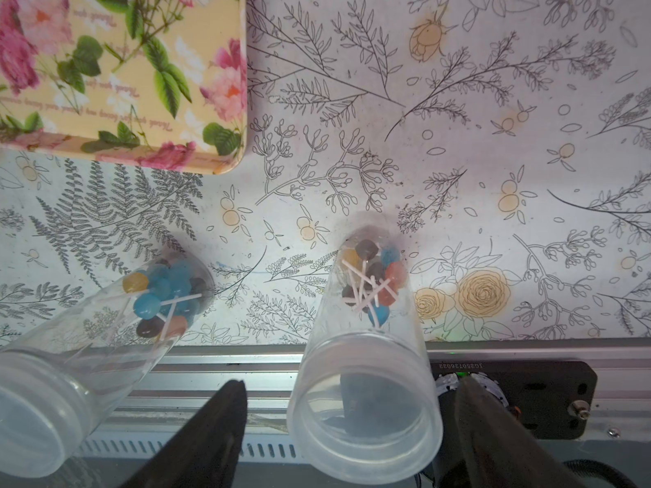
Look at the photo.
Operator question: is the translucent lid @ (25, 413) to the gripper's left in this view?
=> yep
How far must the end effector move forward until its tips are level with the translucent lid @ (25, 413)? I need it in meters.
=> The translucent lid @ (25, 413): 0.007 meters.
